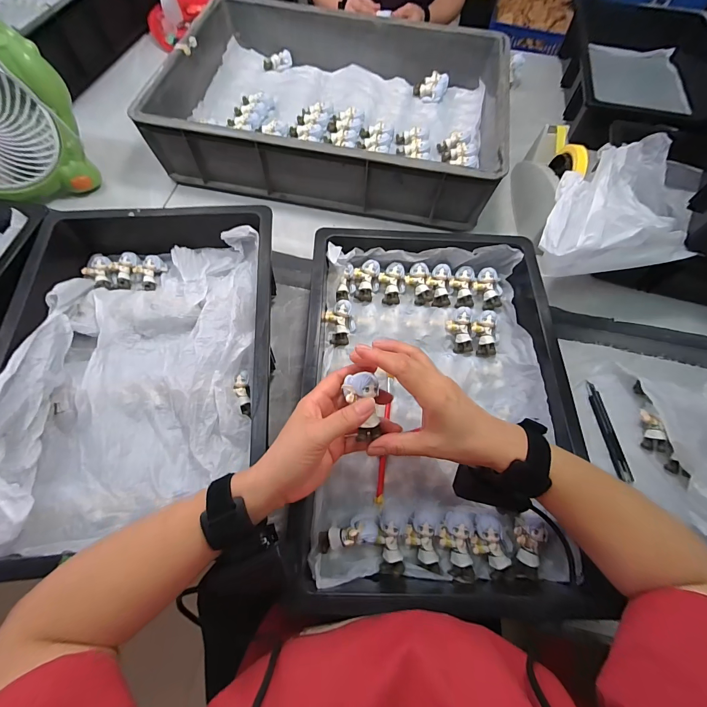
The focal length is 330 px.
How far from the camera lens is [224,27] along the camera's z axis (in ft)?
2.21

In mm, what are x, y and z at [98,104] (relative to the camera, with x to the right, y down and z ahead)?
(-534, -522, 698)

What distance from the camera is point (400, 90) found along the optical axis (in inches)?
27.28

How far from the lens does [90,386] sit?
1.373 ft

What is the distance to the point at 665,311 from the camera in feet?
1.69

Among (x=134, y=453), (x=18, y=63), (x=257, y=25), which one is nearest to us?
(x=134, y=453)

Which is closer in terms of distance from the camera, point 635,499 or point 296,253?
point 635,499

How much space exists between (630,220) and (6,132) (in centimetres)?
92.5

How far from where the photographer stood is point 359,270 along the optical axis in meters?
0.49

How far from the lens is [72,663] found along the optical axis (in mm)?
221

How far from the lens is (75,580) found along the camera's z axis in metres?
0.26

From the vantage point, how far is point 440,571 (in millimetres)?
355

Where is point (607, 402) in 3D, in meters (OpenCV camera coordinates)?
(0.348, 0.067, 0.455)

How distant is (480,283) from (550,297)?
13.6 centimetres

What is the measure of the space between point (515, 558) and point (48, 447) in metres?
0.56

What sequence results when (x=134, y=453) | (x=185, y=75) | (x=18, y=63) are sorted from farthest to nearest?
(x=185, y=75) > (x=18, y=63) > (x=134, y=453)

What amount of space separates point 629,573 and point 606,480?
2.90 inches

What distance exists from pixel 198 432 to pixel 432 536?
0.29m

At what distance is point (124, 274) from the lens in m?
0.50

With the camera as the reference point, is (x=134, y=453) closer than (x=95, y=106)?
Yes

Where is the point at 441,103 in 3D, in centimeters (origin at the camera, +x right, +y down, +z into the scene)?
(18.3, -52.0, 69.2)

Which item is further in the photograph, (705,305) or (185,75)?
(185,75)

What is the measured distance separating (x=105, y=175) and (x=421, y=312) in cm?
63.5
